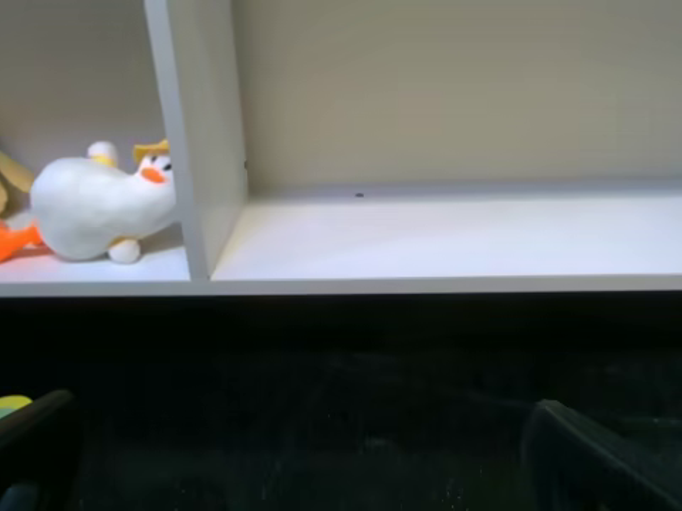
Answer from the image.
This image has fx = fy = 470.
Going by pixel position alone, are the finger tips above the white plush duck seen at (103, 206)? No.
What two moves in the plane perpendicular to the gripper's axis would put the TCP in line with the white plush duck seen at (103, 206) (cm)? To center the white plush duck seen at (103, 206) on the tool axis, the gripper moves 14.3 cm left and 4.6 cm down.
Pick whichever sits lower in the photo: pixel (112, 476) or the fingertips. Pixel (112, 476) is lower in the photo.
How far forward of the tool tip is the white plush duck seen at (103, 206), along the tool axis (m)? 0.224 m.
